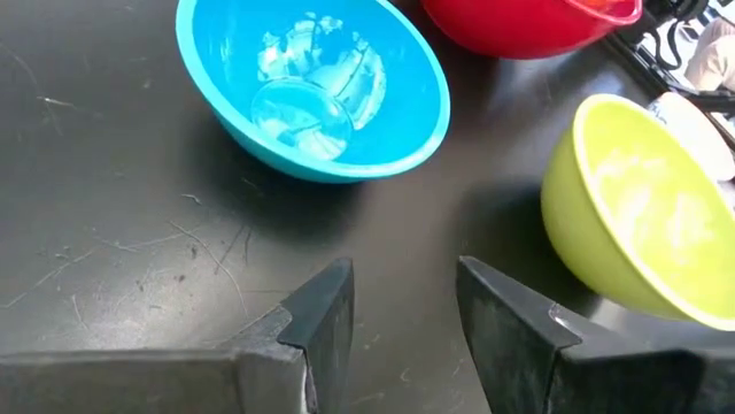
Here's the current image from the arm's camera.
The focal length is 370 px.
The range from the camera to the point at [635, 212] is 33.3 cm.
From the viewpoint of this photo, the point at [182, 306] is 18.0 cm away.
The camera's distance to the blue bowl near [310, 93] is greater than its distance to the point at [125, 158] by 6.9 cm.
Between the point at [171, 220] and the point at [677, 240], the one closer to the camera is the point at [171, 220].
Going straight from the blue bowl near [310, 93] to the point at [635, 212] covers 30.2 cm.
